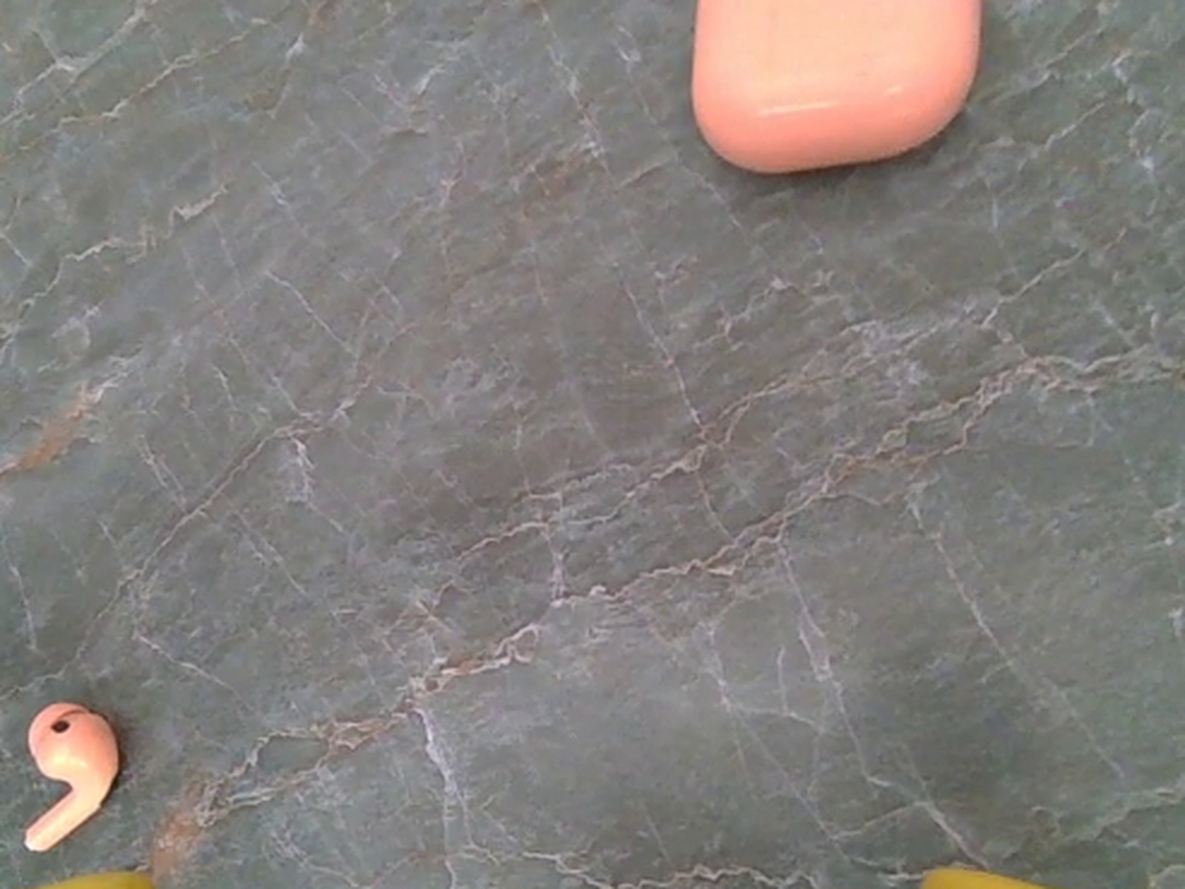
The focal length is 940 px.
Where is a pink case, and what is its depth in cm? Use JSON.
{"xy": [835, 70], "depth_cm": 14.7}
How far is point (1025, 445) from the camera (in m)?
0.143
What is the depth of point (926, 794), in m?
0.141
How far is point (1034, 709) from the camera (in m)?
0.137
